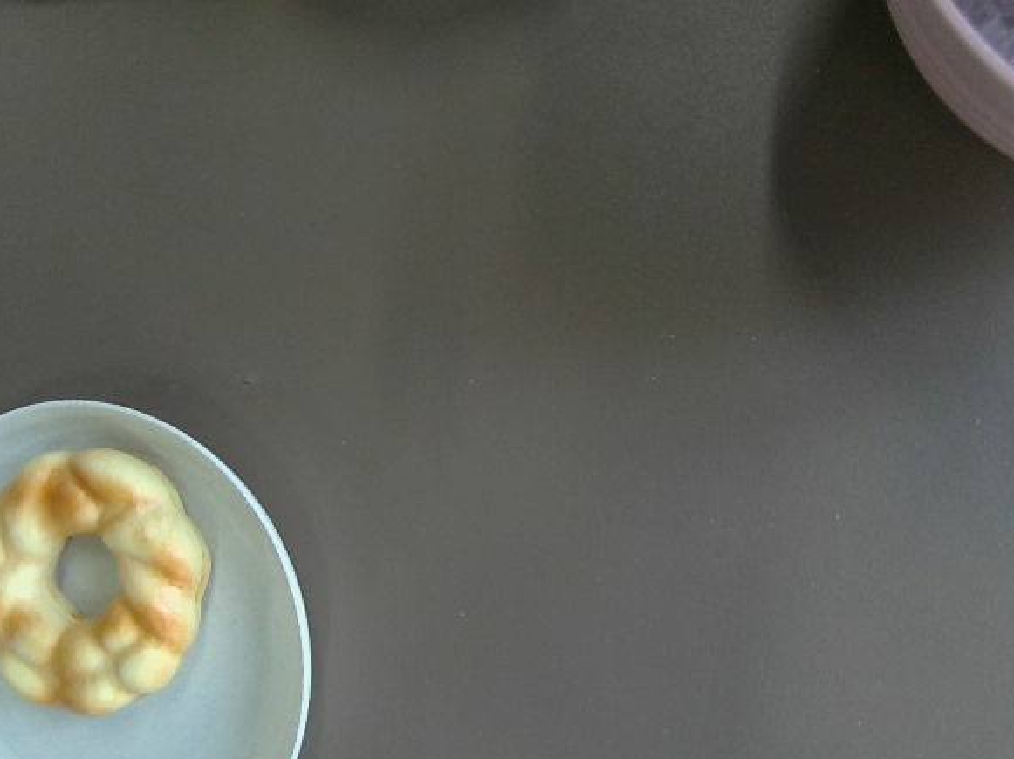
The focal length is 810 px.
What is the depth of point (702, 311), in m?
0.287
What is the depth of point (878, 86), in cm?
27.5
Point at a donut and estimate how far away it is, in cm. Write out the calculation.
Position in the image: (70, 662)
Endpoints: (60, 705), (112, 448)
Size in the image = √((112 - 60)² + (705 - 448)²) = 262 px
Actual size ≈ 10.2 cm
Distance = focal length × actual size / size in the image = 810 × 10.2 / 262 = 31.5 cm
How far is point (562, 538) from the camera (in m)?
0.297
